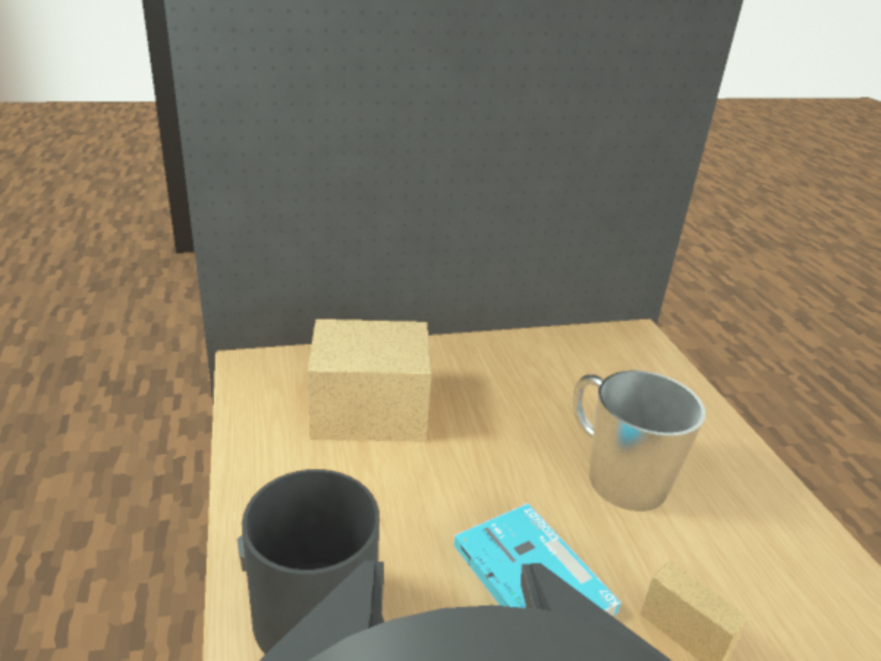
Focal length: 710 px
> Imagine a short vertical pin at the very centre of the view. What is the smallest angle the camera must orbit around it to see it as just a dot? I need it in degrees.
About 58°
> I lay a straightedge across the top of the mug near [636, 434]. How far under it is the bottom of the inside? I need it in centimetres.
About 9.1 cm
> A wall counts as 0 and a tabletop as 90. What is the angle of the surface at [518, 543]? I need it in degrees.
About 90°
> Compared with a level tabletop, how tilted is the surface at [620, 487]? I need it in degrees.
About 84°
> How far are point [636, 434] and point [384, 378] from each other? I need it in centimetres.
About 22.5 cm
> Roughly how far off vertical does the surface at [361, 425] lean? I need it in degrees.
About 0°
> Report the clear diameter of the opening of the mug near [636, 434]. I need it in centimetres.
About 8.4 cm
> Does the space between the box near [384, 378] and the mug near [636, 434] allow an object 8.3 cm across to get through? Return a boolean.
True
